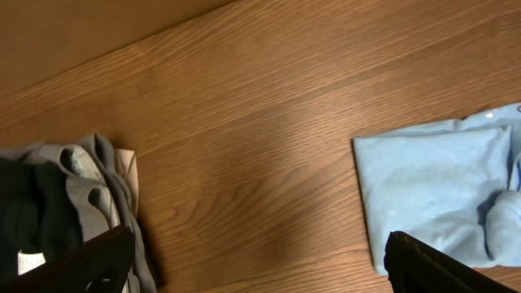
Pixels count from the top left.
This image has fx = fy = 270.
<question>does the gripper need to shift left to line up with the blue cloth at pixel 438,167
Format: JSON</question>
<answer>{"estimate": false}</answer>
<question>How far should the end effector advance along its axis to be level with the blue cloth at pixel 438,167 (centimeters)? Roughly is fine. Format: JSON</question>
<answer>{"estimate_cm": 21}</answer>
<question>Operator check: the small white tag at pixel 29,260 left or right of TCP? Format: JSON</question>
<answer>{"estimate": "left"}</answer>
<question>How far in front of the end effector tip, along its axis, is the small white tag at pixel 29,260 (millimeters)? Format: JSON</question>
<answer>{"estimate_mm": 135}</answer>
